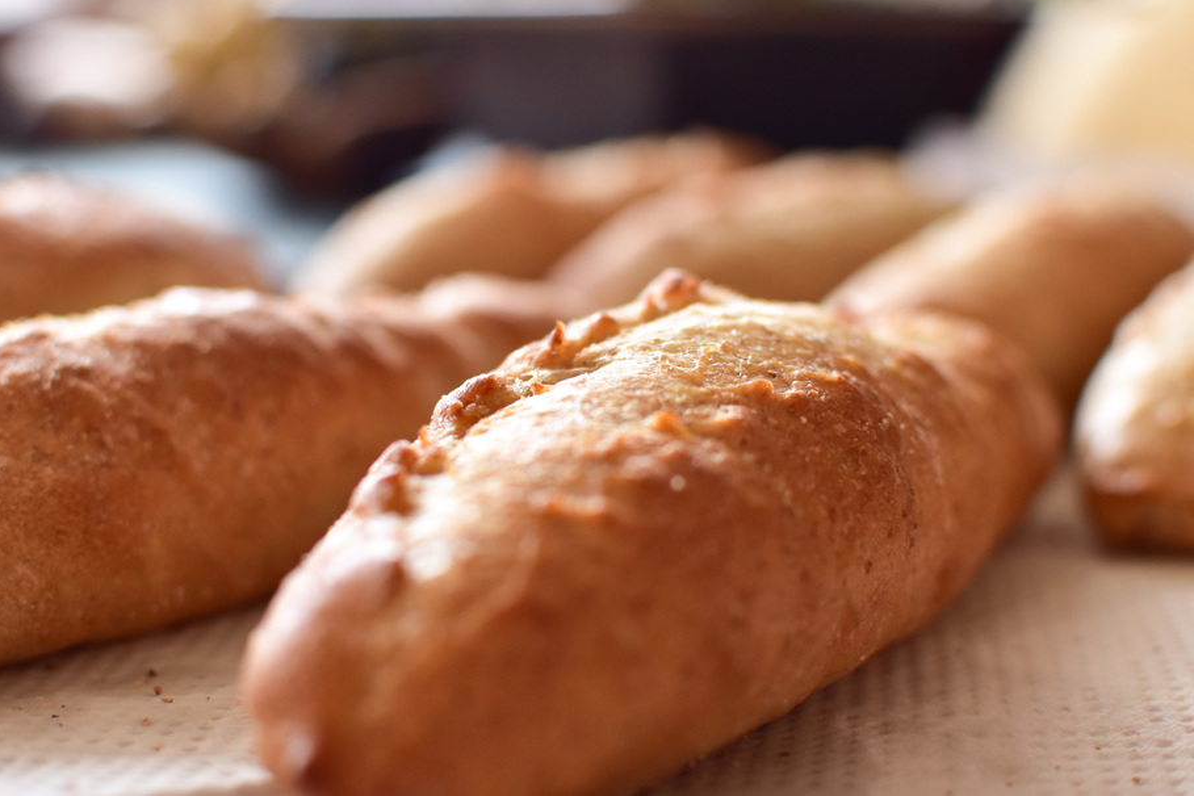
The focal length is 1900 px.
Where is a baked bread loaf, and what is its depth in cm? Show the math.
Position in the image: (502, 209)
Endpoints: (296, 273), (759, 149)
Size in pixels = sqrt((759 - 296)**2 + (273 - 149)**2) = 479 px
Physical size ~ 12.5 cm
Depth = focal length * physical size / size in pixels = 1900 * 12.5 / 479 = 49.6 cm
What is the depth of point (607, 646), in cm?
30.1
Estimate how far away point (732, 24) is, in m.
0.539
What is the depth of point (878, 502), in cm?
32.9
